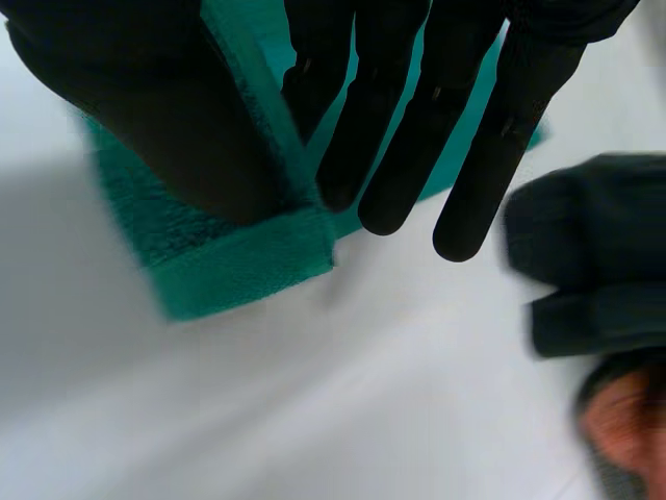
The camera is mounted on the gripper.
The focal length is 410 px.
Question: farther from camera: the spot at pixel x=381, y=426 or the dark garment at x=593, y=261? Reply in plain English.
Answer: Comparing how far the spot at pixel x=381, y=426 and the dark garment at x=593, y=261 are from the camera, the farther is the dark garment at x=593, y=261.

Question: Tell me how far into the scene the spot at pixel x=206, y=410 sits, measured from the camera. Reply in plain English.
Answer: The estimated depth of the spot at pixel x=206, y=410 from the camera is 0.161 metres.

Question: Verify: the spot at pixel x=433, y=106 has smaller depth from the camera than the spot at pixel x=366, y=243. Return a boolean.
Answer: True

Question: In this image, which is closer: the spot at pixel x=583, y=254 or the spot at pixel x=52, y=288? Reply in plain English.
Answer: For the spot at pixel x=583, y=254 versus the spot at pixel x=52, y=288, closer to the camera is the spot at pixel x=52, y=288.

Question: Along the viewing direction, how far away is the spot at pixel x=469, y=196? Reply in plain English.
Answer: The estimated depth of the spot at pixel x=469, y=196 from the camera is 0.120 metres.

